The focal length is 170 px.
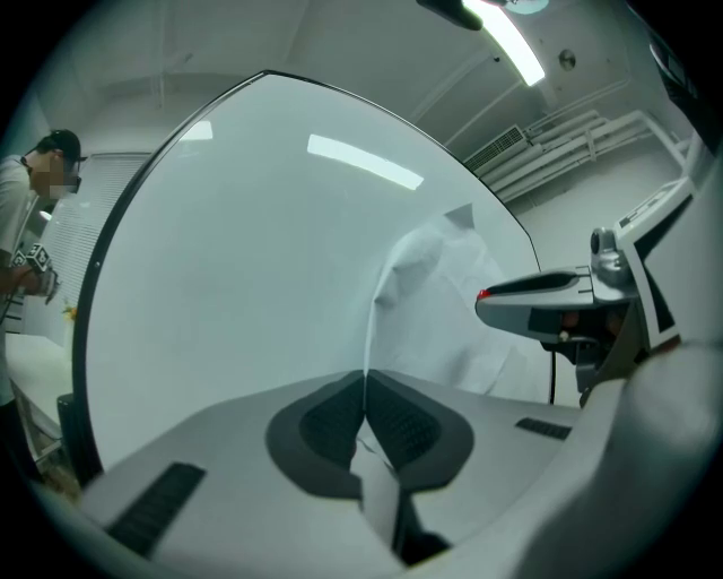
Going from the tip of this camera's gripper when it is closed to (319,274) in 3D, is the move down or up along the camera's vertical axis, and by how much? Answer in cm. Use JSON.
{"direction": "up", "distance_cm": 6.4}

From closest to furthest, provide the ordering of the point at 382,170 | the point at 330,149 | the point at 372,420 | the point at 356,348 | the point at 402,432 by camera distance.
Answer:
the point at 402,432 → the point at 372,420 → the point at 356,348 → the point at 330,149 → the point at 382,170

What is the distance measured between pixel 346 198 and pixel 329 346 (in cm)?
13.5

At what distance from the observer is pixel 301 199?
13.3cm

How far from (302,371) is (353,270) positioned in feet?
0.274

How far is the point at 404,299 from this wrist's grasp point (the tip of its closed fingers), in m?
0.067

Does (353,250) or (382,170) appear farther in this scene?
(382,170)

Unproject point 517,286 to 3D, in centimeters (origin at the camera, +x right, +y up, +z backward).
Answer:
(15.3, 0.2, -13.3)

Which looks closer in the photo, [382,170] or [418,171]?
[382,170]

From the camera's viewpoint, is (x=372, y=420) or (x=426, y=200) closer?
(x=372, y=420)

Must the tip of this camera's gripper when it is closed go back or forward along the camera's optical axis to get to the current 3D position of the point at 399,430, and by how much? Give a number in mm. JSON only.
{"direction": "back", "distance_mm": 36}

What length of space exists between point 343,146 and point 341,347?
0.230 meters

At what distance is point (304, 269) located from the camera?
0.120 metres

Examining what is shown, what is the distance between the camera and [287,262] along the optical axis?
116mm

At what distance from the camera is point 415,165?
241mm

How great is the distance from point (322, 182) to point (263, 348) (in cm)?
15.2

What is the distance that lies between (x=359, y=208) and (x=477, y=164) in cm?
211.4

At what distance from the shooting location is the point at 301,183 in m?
0.137

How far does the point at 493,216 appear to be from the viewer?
36.7 cm

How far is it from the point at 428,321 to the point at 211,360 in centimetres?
17.2

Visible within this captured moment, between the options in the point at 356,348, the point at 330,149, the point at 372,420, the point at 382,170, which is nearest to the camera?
the point at 372,420

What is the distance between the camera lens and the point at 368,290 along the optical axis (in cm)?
14.1

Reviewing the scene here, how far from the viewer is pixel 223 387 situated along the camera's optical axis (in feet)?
0.255

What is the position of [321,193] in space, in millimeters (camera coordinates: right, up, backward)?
(-37, 88, -144)

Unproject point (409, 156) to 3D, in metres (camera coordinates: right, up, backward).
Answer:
(0.081, 0.226, -0.243)

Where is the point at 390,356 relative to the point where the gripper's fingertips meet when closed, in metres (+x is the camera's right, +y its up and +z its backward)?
(0.015, -0.003, -0.024)

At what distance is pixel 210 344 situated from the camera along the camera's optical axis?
0.266ft
